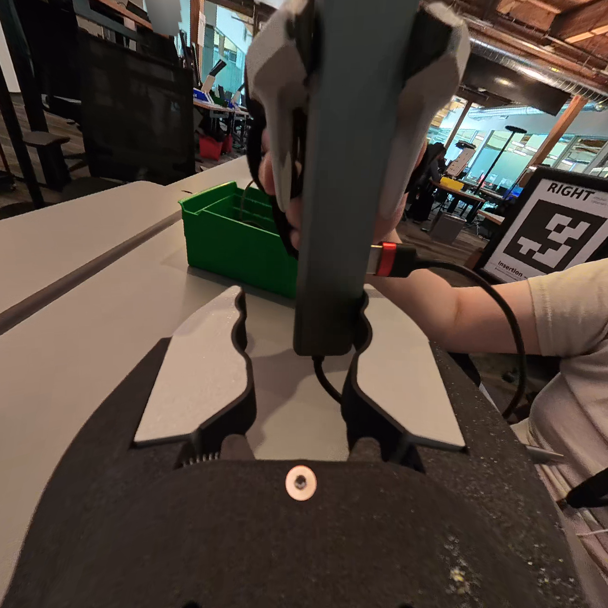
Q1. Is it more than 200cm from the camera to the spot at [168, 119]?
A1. no

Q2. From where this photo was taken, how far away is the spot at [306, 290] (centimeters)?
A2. 10.8cm

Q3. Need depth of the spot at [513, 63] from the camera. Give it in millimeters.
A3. 4450mm

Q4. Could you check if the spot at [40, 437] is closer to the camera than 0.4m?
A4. yes

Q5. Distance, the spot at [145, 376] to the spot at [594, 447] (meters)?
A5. 0.441m

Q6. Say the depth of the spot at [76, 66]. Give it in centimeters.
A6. 199.7cm

